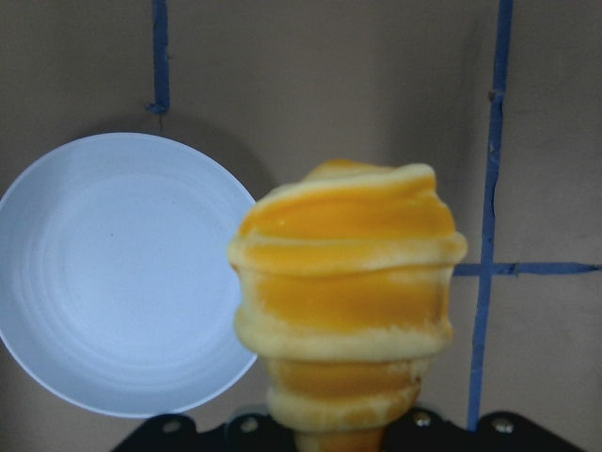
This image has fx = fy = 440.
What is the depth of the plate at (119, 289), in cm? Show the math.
Physical span ≈ 20.1 cm
Opposite edges: (127, 133), (127, 416)
Apparent span = 416 - 133 = 283 px
Distance from the camera = focal length × physical span / apparent span = 440 × 20.1 / 283 = 31.3 cm
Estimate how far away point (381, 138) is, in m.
0.32
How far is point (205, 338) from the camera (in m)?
0.33
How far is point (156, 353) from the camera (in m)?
0.33
